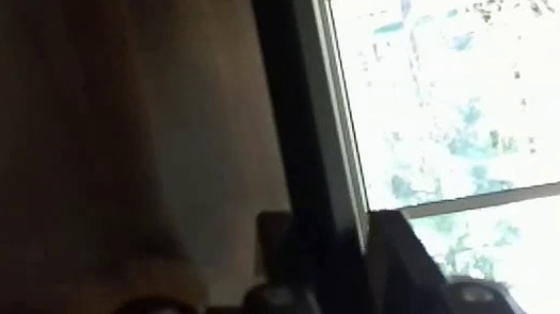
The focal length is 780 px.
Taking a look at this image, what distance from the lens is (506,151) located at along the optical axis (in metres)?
2.88

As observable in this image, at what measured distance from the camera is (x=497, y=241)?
289.8 centimetres

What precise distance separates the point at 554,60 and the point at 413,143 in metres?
0.55

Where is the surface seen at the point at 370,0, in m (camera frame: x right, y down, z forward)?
(0.331, -0.586, 3.007)

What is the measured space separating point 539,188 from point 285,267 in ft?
9.35

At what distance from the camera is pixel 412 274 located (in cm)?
14.2

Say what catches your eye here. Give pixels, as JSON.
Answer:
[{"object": "gridded window", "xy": [521, 87]}]

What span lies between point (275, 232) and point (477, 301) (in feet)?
0.14

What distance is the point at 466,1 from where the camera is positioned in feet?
9.58

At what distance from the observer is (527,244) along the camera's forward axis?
286.8 centimetres

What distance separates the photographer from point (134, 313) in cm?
11.8

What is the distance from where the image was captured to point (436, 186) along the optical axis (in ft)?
9.64

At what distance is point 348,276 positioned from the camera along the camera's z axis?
15.5cm

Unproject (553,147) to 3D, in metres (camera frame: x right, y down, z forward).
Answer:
(0.930, -0.031, 2.837)
